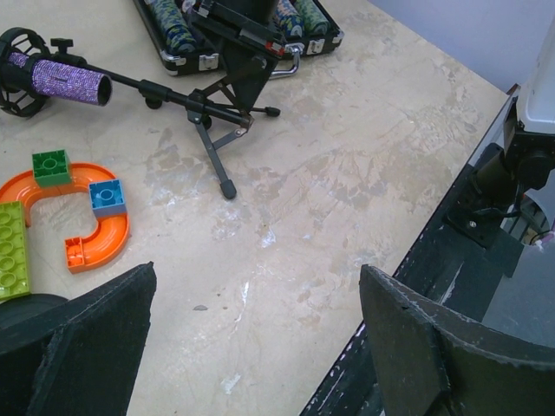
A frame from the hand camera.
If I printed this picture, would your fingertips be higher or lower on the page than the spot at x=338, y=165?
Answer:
The fingertips are lower in the picture.
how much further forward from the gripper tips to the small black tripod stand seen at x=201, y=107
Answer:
Roughly 31.3 cm.
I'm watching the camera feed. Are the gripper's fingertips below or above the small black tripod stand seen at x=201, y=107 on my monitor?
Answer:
The gripper's fingertips appear below the small black tripod stand seen at x=201, y=107 in the picture.
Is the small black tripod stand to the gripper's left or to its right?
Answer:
Looks like left.
